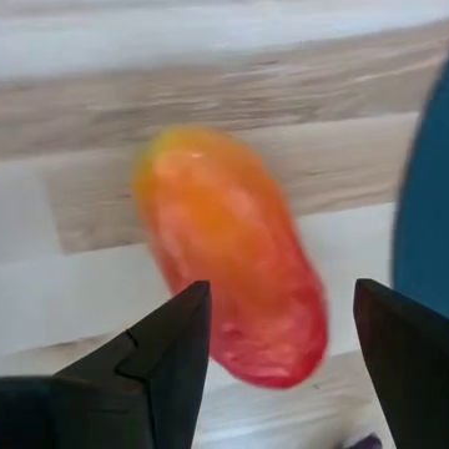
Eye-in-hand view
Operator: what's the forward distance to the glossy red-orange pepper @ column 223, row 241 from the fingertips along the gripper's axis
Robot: Approximately 3.8 centimeters.
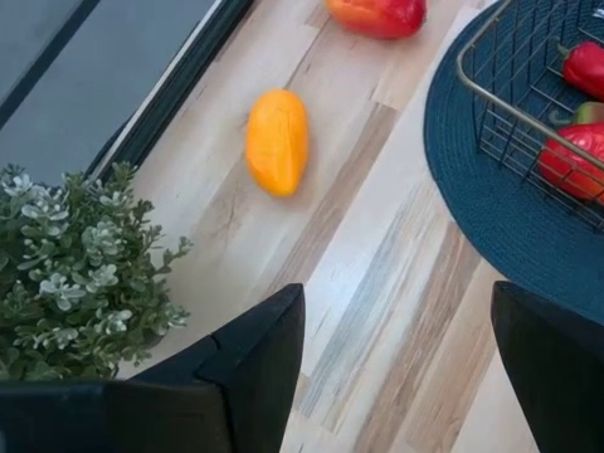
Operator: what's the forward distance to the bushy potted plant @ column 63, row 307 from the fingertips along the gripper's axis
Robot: Approximately 9.0 centimeters.
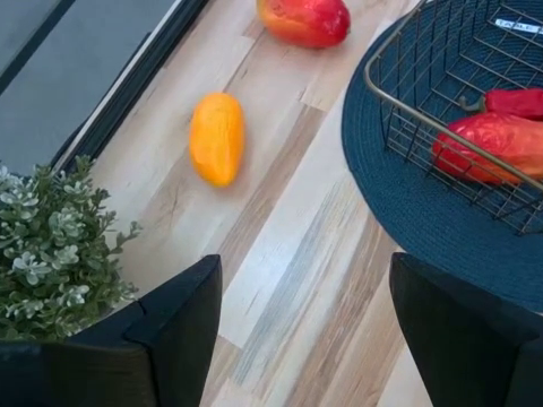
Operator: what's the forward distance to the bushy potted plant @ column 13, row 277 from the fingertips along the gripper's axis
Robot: Approximately 10.5 centimeters.
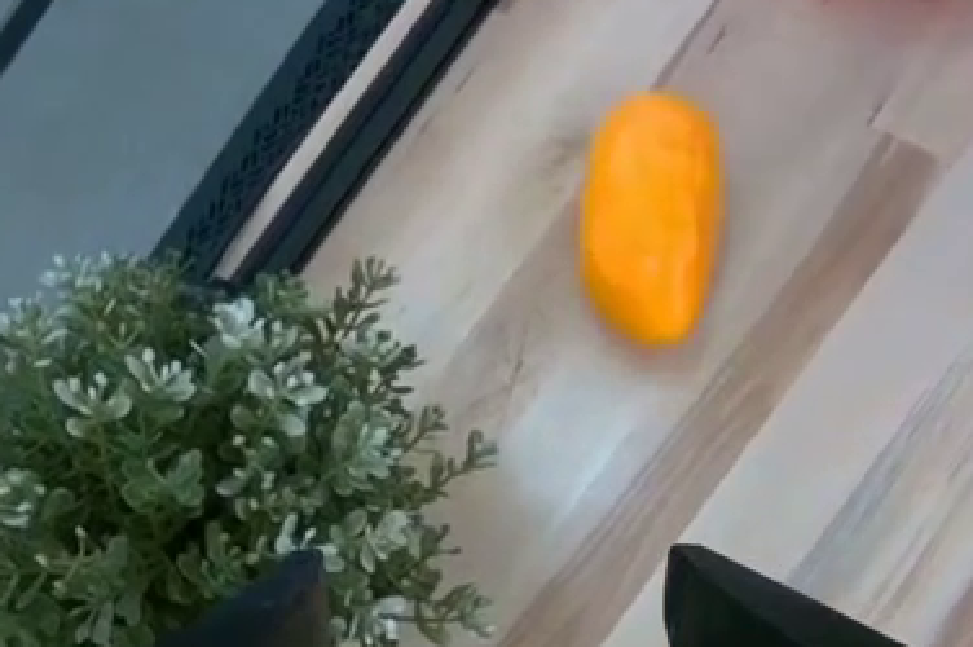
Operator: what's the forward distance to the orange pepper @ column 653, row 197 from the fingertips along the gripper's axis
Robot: Approximately 25.5 centimeters.
